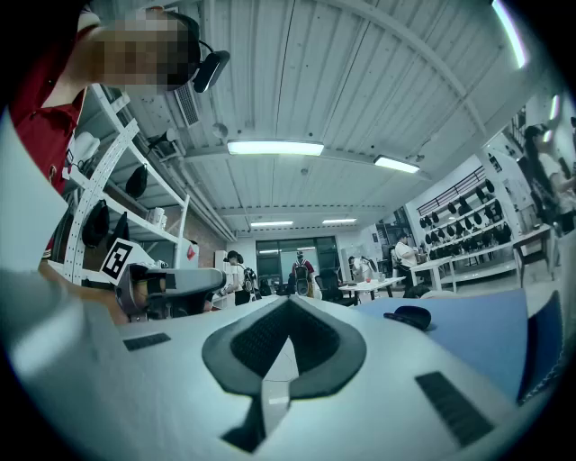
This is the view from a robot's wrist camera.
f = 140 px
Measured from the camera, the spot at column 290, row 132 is 179.7 cm away.
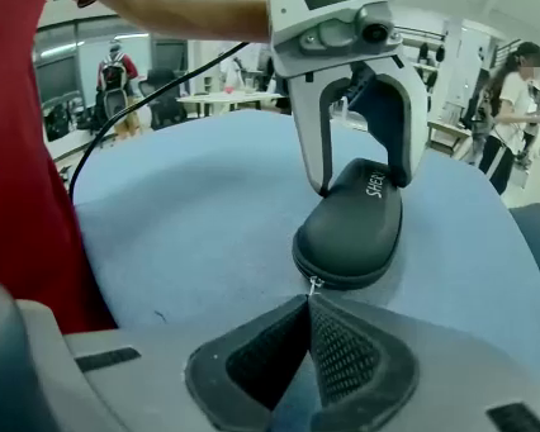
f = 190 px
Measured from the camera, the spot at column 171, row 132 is 48.1 cm away.
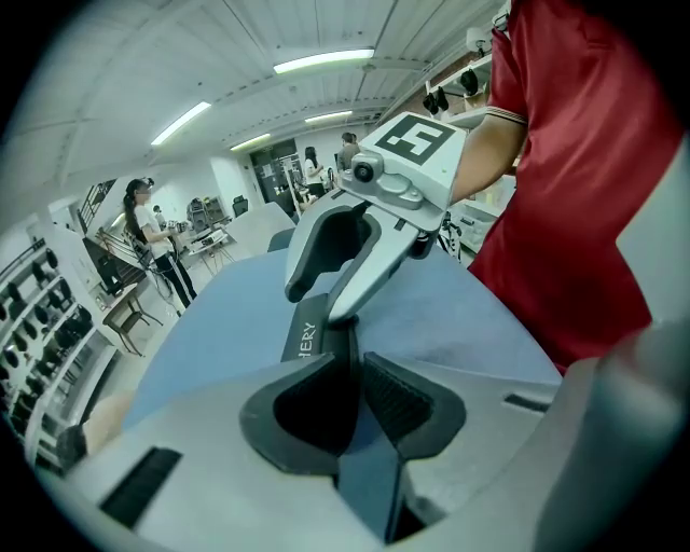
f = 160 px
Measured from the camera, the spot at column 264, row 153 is 438.0 cm away.
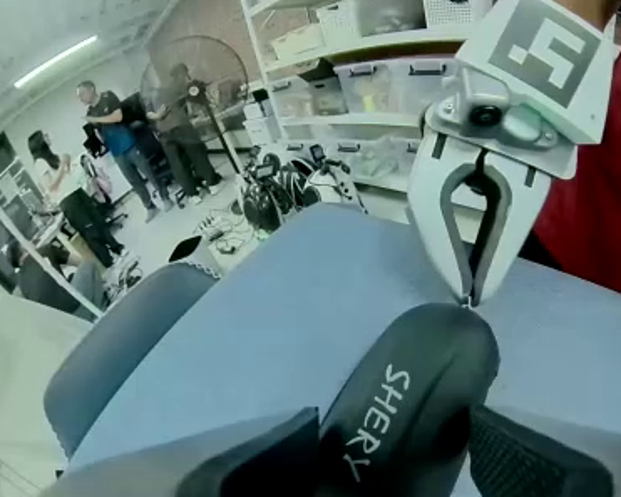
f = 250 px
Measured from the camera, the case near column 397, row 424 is 7.6 cm away.
